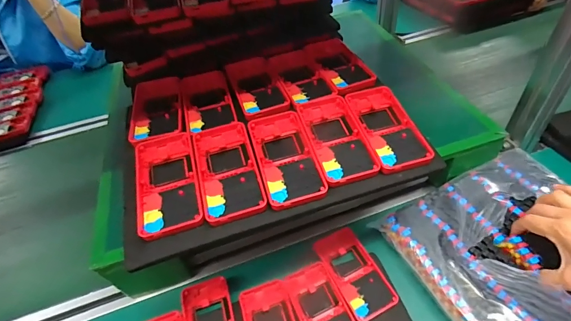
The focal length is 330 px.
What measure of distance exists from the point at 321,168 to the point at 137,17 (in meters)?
0.309

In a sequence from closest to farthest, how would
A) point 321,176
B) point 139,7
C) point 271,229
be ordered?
point 321,176 → point 139,7 → point 271,229

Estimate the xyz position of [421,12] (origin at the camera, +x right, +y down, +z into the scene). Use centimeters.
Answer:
(50.0, -54.4, 118.6)

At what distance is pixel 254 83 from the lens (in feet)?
1.591

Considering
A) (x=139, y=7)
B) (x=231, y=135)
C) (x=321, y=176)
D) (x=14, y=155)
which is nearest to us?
(x=321, y=176)

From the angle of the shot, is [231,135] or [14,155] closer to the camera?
[231,135]

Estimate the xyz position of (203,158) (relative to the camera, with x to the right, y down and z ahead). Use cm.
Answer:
(-9.4, -0.3, 38.6)

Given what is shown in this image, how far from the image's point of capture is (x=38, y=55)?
41.66 inches

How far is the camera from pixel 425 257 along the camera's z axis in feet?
1.444

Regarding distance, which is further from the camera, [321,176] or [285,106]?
[285,106]

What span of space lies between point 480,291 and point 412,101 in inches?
12.65

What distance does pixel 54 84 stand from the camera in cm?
103.2

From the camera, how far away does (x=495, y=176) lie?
506 millimetres

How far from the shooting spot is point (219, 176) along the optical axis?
0.367 metres

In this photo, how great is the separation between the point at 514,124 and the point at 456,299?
1.086 feet

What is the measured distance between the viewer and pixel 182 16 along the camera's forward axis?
0.448 metres

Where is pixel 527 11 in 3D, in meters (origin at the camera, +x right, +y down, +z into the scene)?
(0.750, -0.461, 0.988)

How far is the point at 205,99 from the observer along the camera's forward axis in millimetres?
489

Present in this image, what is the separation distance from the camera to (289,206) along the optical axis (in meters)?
0.341

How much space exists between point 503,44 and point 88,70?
4.044 feet

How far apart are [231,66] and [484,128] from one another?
39.3 cm

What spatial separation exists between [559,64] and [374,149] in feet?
1.061

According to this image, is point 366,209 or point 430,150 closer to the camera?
point 430,150
